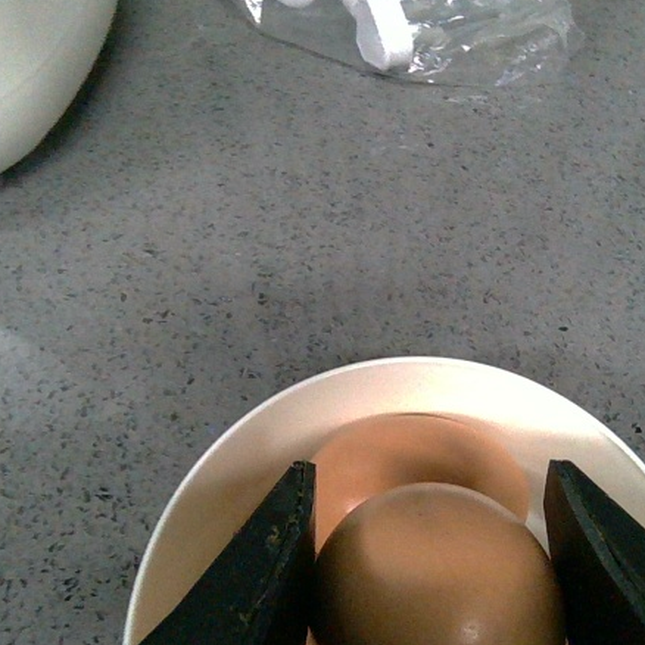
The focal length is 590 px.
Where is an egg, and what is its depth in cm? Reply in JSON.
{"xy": [436, 592], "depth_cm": 7.9}
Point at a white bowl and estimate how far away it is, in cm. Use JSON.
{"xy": [538, 423], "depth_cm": 13.8}
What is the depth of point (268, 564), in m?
0.073
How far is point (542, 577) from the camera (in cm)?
8.4
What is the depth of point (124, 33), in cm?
30.3
